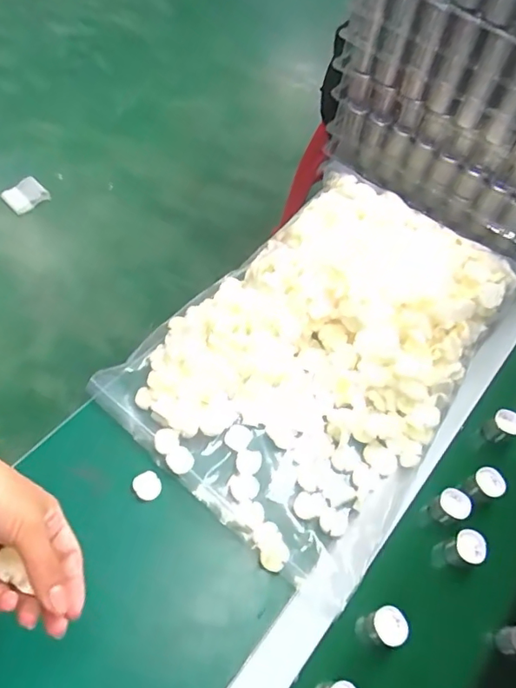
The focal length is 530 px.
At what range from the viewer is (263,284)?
600 mm

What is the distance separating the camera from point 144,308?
5.046 ft

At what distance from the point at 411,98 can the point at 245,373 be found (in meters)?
0.41

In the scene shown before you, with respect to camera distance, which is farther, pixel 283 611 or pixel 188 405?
pixel 188 405

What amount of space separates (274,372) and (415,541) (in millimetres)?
242

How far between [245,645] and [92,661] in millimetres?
135

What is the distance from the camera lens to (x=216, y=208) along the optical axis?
1.75m

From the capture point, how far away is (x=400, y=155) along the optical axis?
2.314ft

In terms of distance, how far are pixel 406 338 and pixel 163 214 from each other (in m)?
1.32

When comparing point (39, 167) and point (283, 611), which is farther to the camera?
point (39, 167)

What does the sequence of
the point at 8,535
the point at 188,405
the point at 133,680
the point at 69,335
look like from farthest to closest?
the point at 69,335
the point at 188,405
the point at 133,680
the point at 8,535

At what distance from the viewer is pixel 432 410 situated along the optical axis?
588 mm

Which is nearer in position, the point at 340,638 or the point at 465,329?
the point at 340,638

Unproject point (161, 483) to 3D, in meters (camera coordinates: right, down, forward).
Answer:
(-0.101, 0.145, 0.553)

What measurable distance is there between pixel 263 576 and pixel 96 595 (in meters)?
0.16

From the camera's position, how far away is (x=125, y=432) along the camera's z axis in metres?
0.57

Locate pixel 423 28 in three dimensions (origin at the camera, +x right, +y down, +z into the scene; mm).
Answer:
(193, -369, 606)

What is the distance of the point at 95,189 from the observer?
175.1cm

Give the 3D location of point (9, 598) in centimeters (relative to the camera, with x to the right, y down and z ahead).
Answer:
(-16.1, 16.3, 34.3)

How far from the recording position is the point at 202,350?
0.61m

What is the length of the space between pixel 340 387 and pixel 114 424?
25.6 centimetres

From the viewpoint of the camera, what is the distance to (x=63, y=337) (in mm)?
1500

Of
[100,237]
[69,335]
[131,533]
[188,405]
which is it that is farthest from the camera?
[100,237]
